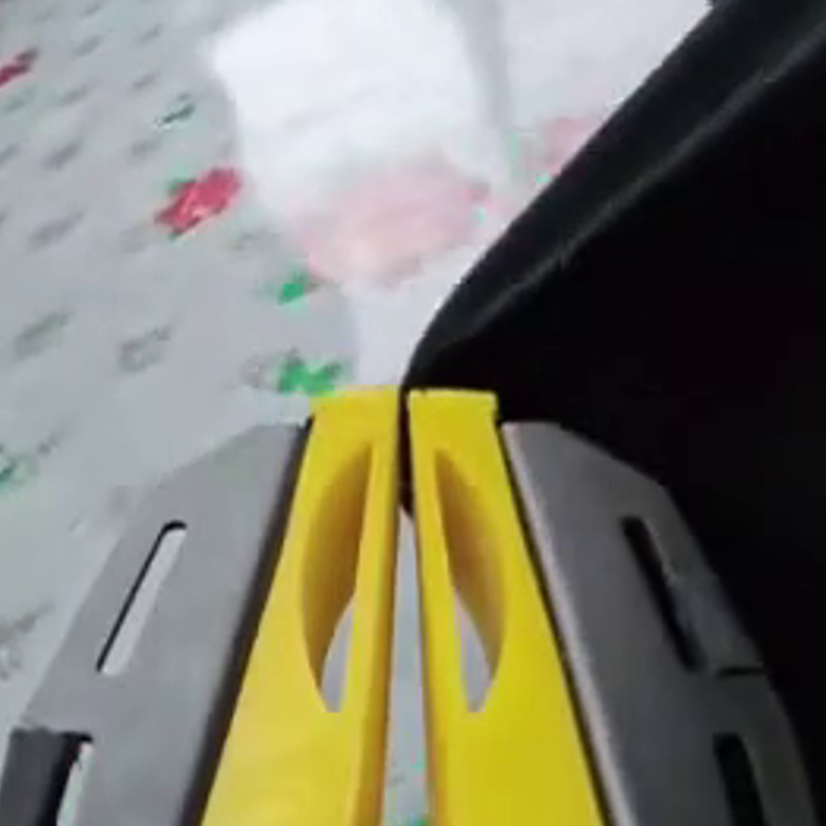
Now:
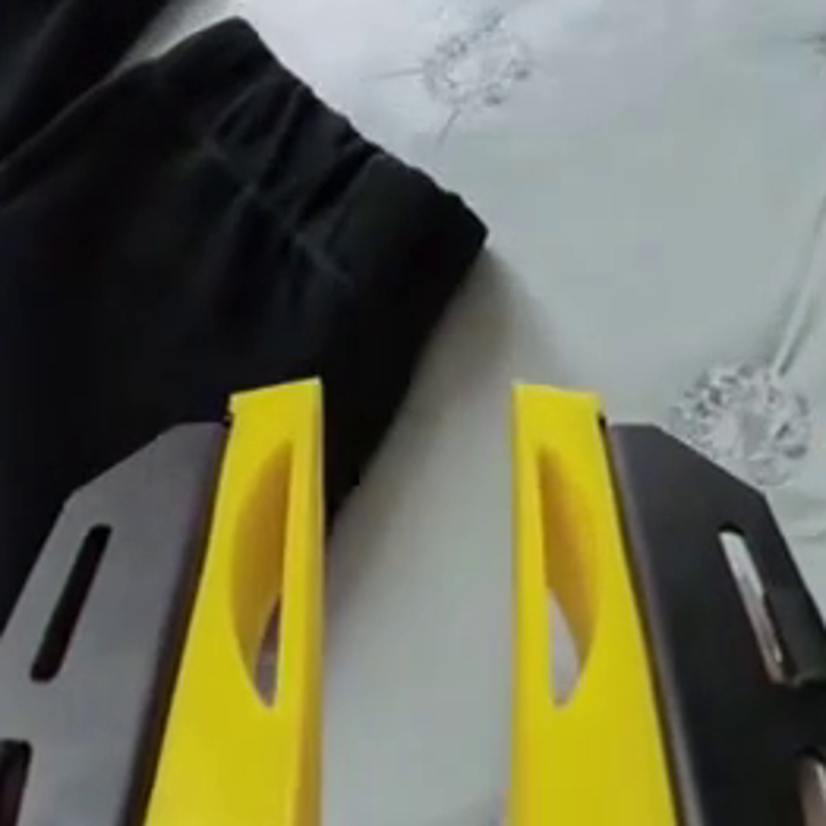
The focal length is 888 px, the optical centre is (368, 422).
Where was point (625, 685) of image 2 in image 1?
moved
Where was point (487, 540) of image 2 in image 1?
out of view
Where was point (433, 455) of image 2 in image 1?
hidden
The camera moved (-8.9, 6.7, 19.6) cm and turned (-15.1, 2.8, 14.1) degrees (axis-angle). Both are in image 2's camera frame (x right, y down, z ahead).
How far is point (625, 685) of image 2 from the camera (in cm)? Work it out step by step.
In image 1: it moved, so can't triangulate
Estimated depth ≈ 7.8 cm
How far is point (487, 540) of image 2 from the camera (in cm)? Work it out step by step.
In image 1: out of view, so can't triangulate
Estimated depth ≈ 20.6 cm
